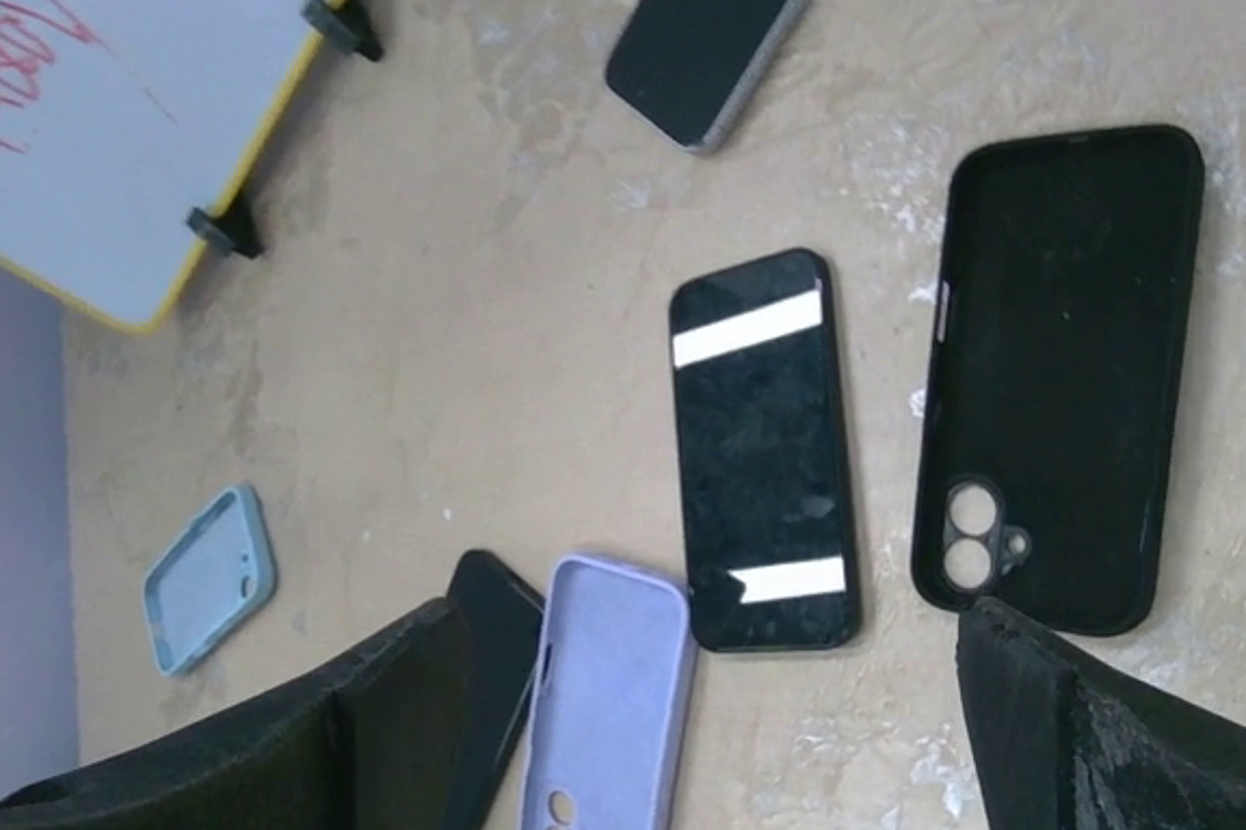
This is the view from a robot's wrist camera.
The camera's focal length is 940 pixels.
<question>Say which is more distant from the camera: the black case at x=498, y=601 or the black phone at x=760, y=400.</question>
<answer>The black case.</answer>
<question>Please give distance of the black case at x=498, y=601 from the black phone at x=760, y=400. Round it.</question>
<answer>About 0.17 m, straight-line.</answer>
